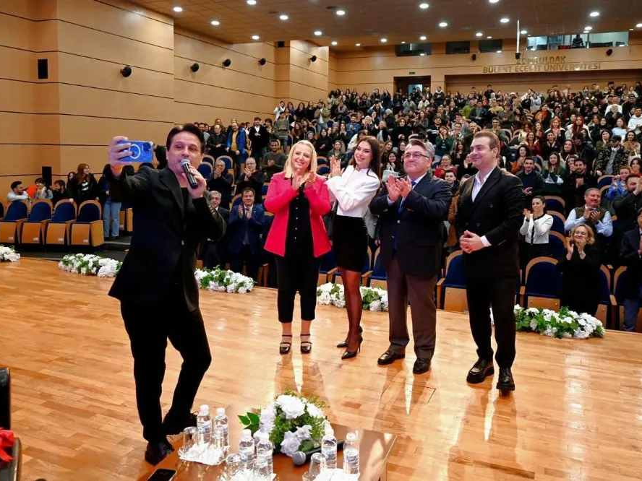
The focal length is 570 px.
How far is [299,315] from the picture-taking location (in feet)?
14.4

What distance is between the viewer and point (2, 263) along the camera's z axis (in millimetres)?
6369

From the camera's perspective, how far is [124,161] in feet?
6.08

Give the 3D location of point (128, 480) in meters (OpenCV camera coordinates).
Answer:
(-0.73, 0.92, 2.18)

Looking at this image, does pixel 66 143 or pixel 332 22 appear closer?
pixel 66 143

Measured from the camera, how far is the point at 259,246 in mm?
5707

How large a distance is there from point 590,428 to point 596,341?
1.43 meters

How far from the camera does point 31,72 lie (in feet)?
30.0

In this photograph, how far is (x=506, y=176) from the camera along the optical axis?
2885 millimetres

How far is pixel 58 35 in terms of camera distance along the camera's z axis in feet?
29.5

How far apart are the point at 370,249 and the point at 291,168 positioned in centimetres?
263

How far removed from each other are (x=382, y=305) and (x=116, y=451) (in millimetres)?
2589

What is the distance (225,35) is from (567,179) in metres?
9.04

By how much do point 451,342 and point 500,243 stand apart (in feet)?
3.83

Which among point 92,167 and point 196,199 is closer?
point 196,199

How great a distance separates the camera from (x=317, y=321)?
4.28 meters

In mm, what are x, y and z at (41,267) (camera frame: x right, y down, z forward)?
(-3045, 296, 6248)

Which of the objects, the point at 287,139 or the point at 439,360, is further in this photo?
the point at 287,139

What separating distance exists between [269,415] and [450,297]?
304 centimetres

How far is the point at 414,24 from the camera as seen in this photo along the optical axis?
40.0 ft

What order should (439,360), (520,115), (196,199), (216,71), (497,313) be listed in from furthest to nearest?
(216,71)
(520,115)
(439,360)
(497,313)
(196,199)

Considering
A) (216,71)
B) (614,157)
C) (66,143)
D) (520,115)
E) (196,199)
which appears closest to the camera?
(196,199)

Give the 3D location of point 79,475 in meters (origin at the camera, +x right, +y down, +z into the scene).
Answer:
(-0.93, 0.91, 2.22)
